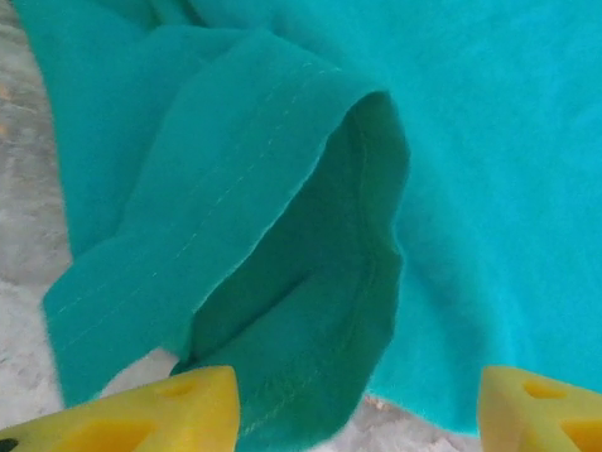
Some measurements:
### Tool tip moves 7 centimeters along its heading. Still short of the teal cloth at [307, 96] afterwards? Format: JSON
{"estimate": false}

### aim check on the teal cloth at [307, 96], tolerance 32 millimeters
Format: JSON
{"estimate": false}

